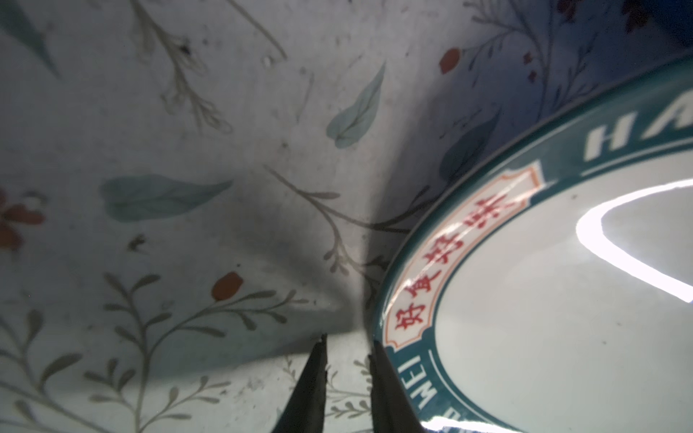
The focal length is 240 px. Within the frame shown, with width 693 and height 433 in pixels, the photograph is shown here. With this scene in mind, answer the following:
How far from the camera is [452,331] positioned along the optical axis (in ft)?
0.360

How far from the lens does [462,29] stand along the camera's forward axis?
0.076m

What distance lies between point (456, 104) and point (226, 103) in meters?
0.073

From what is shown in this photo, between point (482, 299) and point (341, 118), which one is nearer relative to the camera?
point (341, 118)

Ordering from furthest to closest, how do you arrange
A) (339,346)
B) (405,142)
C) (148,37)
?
(339,346) > (405,142) > (148,37)

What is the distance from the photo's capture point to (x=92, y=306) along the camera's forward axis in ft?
0.235

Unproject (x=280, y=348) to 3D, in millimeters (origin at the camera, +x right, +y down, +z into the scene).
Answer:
(-26, 49, 97)

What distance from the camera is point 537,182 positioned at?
7.7 centimetres

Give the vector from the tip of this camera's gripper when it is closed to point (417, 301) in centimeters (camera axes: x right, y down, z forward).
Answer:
(2.9, -2.0, 0.3)

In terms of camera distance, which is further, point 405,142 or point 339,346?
point 339,346

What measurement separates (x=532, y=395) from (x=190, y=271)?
6.71 inches

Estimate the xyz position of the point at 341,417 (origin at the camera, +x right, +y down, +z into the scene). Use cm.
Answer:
(-0.2, 9.4, 12.2)

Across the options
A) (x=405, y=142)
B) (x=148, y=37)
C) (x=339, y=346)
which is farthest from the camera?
(x=339, y=346)

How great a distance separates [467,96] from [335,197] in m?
0.056

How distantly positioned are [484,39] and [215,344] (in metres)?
0.134

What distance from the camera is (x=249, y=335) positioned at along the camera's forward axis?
0.091 meters

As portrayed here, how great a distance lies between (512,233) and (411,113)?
0.056m

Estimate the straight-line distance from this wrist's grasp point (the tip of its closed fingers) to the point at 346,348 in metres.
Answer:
0.014

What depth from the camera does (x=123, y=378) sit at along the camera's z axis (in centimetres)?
8.2

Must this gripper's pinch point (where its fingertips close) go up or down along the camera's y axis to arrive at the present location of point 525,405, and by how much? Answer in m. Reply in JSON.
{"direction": "down", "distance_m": 0.044}

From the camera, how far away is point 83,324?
7.3 centimetres

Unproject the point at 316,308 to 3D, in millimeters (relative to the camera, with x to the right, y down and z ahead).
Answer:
(-12, 34, 95)

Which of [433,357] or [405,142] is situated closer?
[405,142]

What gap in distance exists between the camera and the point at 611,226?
3.54 inches

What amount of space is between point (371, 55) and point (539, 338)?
0.431 ft

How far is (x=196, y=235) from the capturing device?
74 mm

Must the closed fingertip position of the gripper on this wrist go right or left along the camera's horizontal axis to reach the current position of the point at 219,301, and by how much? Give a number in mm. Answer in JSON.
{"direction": "left", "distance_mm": 42}
